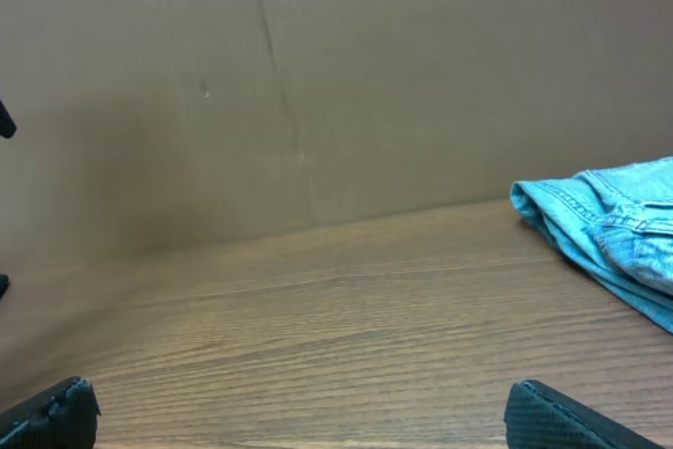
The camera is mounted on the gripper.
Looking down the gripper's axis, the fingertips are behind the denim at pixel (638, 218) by 24.4 cm.
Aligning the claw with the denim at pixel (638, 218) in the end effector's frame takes 26.0 cm to the right and 5.2 cm down.
